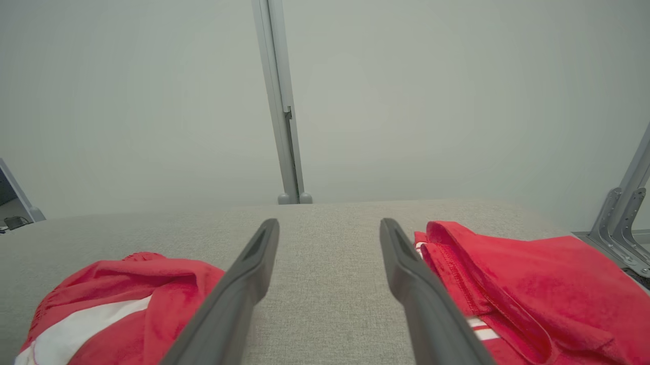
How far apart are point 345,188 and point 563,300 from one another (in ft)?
2.040

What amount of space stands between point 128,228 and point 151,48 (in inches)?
19.94

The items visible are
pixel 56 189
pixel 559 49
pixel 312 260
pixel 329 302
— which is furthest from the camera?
pixel 56 189

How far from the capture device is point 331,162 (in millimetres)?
753

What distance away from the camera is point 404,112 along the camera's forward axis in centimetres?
66.5

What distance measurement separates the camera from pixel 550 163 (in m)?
0.692

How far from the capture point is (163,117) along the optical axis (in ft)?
2.361

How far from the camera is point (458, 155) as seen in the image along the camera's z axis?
0.707 meters

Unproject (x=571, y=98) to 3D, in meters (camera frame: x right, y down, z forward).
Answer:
(0.634, -0.271, 0.607)

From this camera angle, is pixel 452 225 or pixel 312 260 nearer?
pixel 452 225

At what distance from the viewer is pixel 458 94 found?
63.2cm

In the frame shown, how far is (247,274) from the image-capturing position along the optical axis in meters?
0.077

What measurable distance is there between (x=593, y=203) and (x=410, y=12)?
0.794 m

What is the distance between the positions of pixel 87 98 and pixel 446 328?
1020 mm

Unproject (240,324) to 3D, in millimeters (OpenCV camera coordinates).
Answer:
(-22, 33, 68)

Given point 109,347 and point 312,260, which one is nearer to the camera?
point 109,347

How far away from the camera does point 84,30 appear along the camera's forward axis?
24.35 inches

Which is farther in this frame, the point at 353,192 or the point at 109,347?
the point at 353,192

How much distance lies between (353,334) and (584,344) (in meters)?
0.172

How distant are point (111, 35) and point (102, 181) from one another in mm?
467

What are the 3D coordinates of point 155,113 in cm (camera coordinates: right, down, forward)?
(-48.6, -26.3, 71.5)

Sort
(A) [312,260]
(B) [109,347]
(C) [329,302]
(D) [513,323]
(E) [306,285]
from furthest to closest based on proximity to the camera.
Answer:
(A) [312,260], (E) [306,285], (C) [329,302], (D) [513,323], (B) [109,347]

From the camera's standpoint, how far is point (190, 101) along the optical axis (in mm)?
694
